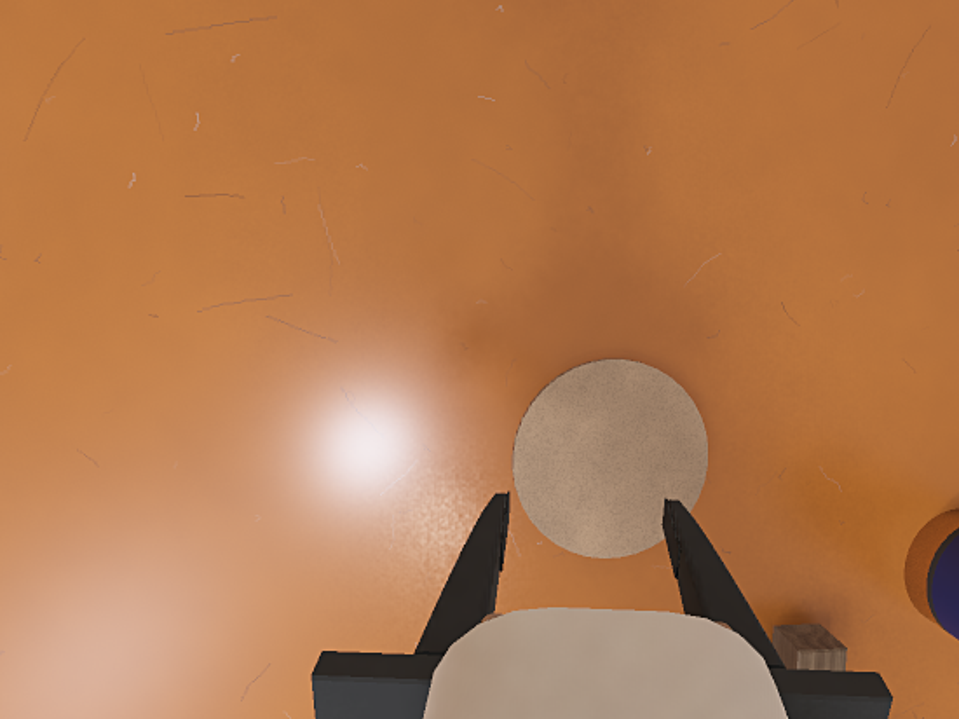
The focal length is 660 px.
> With respect to the gripper, is the cube located on the left or on the right?
right
> How much lateral travel brings the tool tip in line with the coaster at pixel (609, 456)?
Probably 1.4 centimeters to the right.
> fingertips to the spot at pixel (422, 257), full move in tool frame pls
Move 6.4 centimeters to the left, 3.9 centimeters up and 12.1 centimeters forward.
> To get my fingers lined up with the spot at pixel (220, 540), which way and how far do I move sideways?
Probably 14.3 centimeters to the left.
> Camera frame question: should the TCP go up or down to point at the cube?
Needs to go down.
